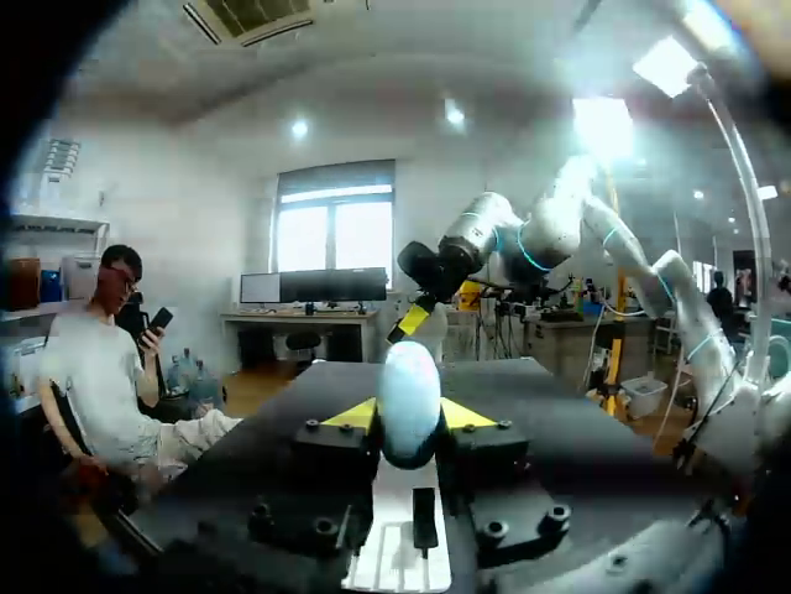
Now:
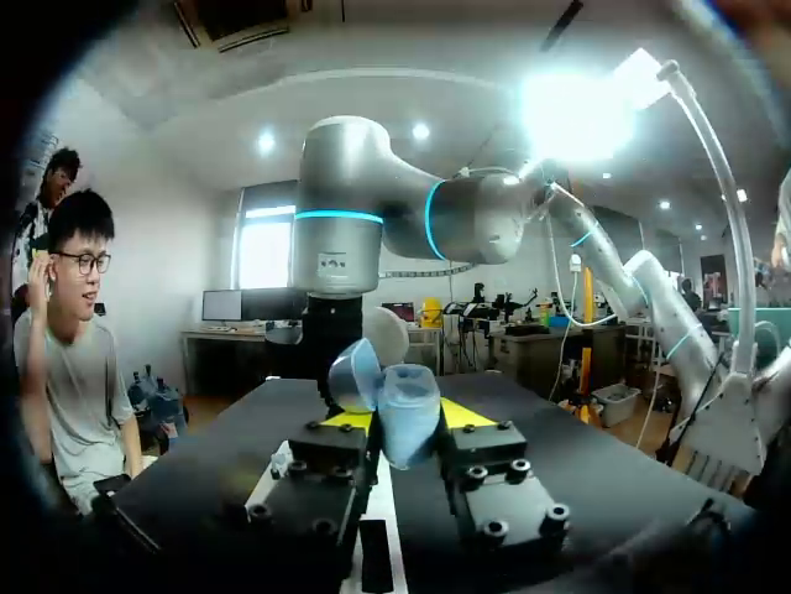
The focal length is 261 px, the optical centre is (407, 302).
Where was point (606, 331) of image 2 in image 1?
[637, 321]
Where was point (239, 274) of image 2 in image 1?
[277, 257]
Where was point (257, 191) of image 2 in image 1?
[293, 176]
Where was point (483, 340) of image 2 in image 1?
[519, 325]
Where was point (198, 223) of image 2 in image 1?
[233, 209]
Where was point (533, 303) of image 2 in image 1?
[568, 289]
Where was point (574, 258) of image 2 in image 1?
[606, 252]
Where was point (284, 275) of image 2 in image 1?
[323, 257]
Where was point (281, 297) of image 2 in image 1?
[320, 279]
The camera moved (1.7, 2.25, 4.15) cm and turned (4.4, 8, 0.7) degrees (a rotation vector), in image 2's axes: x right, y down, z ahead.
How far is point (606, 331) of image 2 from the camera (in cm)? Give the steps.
In image 1: (637, 321)
Lens distortion: too large to triangulate
Depth by eye ~ 159.5 cm
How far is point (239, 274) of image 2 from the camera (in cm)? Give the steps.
In image 1: (277, 257)
Lens distortion: too large to triangulate
Depth by eye ~ 270.2 cm
